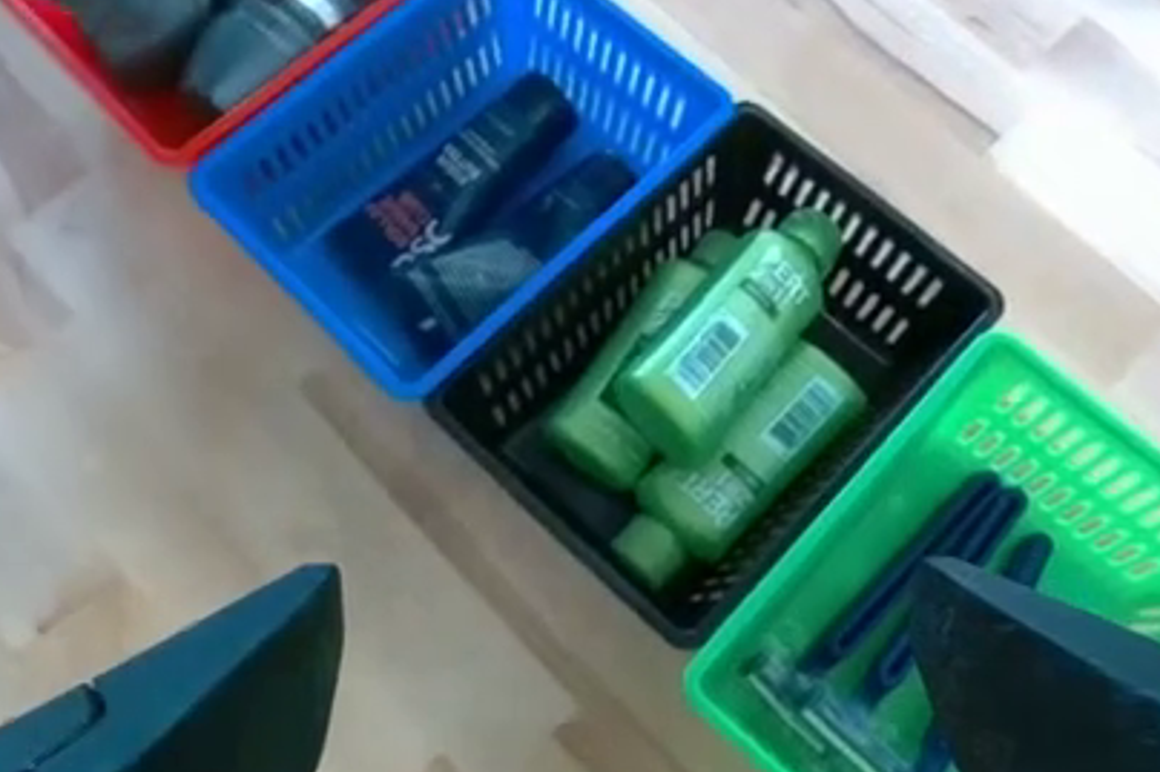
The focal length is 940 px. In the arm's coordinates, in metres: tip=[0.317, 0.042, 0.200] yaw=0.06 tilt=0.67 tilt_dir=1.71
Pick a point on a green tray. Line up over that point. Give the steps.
Green tray: pixel (1086, 518)
Where the gripper would land: (638, 708)
Gap right in the picture ≈ 0.151 m
Gap up in the picture ≈ 0.061 m
Picture right, in the arm's axes = (cos(yaw), sin(yaw)) = (cos(0.06), sin(0.06)) = (0.998, 0.060)
Picture up, in the arm's axes = (-sin(yaw), cos(yaw)) = (-0.060, 0.998)
Move = gap right × picture right + gap up × picture up = 0.151 × (0.998, 0.060) + 0.061 × (-0.060, 0.998) = (0.147, 0.070) m
New position = tip + move = (0.317, 0.042) + (0.147, 0.070) = (0.464, 0.112) m
Distance to move = √(0.147² + 0.070²) = 0.163 m
Lined up before the move (within 0.02 m)? 0.163 ≥ 0.02, so no
